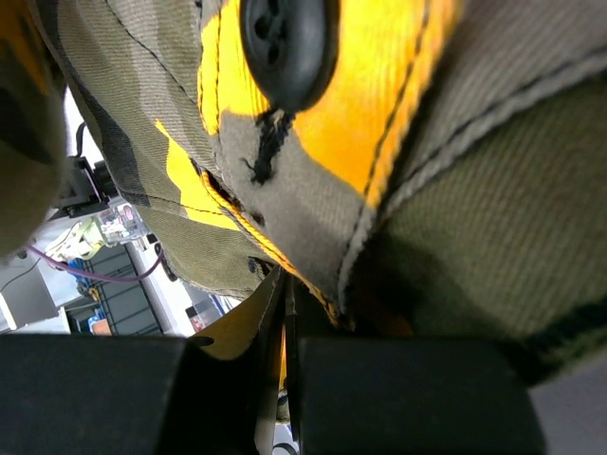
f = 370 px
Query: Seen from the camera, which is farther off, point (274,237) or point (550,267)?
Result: Point (274,237).
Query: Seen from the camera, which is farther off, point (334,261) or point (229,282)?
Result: Point (229,282).
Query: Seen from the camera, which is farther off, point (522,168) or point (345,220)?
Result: Point (345,220).
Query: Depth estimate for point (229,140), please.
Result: About 7.7 cm.
